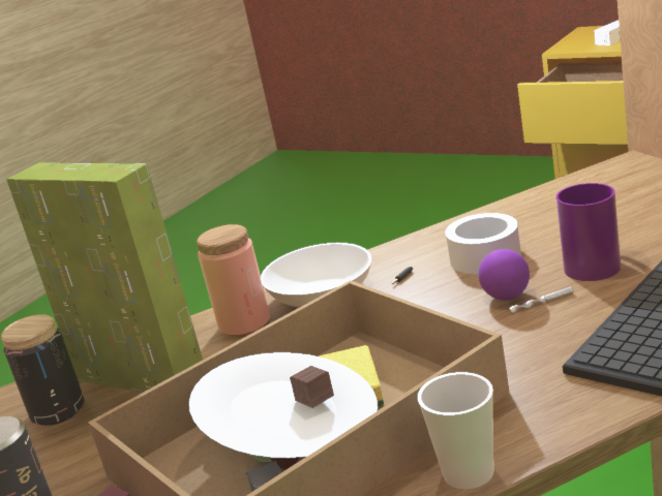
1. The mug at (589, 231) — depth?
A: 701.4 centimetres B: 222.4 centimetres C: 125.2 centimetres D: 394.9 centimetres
C
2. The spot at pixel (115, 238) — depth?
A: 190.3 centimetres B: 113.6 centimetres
B
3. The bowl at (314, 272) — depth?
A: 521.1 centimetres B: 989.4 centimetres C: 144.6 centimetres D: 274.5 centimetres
C
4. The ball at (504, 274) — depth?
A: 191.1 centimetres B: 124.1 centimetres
B
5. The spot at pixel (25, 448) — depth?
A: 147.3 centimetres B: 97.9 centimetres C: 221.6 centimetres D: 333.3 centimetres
B
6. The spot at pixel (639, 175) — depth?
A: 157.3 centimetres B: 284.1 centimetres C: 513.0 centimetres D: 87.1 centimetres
A
